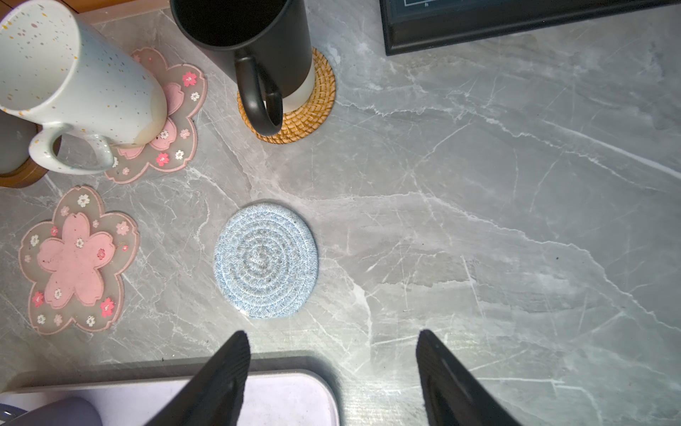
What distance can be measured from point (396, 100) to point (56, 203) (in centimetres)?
40.7

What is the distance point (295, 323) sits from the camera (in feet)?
0.76

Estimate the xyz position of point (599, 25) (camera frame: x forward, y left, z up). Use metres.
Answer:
(0.223, -0.249, 0.157)

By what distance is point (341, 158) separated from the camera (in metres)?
0.24

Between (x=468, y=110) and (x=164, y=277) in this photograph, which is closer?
(x=468, y=110)

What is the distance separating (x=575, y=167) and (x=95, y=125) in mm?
425

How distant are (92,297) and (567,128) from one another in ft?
1.65

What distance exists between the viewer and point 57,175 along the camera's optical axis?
0.29 m

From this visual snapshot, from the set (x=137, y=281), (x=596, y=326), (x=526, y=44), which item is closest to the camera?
(x=596, y=326)

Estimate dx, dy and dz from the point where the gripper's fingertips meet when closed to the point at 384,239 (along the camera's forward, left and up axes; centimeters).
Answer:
(13.4, -5.0, 2.1)

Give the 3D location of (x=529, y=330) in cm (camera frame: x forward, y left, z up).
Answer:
(20.3, -16.7, -9.9)

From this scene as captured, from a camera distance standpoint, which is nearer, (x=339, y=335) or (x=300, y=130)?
(x=339, y=335)

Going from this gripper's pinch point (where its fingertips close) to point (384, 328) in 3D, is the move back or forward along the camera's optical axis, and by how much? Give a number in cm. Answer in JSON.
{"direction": "forward", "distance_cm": 12.5}

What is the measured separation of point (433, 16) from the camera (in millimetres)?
211

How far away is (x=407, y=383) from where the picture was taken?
0.693ft

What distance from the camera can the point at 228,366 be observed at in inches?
3.05

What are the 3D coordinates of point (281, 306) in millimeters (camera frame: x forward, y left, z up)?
(228, 48, -89)

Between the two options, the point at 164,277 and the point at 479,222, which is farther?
the point at 164,277

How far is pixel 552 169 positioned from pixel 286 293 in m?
0.27

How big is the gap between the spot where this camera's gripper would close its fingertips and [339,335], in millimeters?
144

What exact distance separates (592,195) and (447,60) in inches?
6.79

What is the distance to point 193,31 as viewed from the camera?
0.16 metres

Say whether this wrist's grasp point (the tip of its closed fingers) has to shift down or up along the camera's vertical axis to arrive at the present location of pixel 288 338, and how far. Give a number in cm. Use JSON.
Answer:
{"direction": "down", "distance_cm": 6.8}

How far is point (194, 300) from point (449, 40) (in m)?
0.36

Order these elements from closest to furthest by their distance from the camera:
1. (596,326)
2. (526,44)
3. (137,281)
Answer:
(596,326) < (526,44) < (137,281)

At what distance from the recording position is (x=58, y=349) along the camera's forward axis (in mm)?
262

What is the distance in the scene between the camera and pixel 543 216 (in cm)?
21.1
